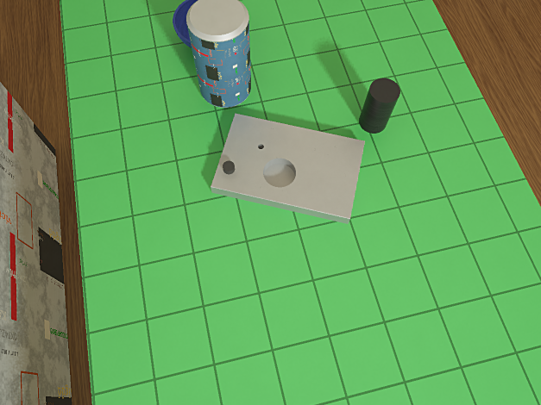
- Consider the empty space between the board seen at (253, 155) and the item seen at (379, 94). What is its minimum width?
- 0.024 m.
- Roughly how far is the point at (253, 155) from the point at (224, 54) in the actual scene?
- 0.116 m.
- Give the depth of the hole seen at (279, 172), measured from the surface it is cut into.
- 0.013 m.
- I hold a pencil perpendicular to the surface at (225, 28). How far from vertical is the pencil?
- 1°.
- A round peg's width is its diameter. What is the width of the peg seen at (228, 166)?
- 0.014 m.
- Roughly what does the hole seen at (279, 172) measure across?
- 0.038 m.
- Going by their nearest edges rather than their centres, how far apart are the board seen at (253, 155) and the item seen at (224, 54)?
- 0.018 m.
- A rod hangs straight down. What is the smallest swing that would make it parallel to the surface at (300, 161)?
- 90°.
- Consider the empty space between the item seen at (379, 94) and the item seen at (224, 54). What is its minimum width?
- 0.142 m.
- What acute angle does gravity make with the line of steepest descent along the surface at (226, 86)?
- 0°.
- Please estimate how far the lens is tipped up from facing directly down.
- 24°.
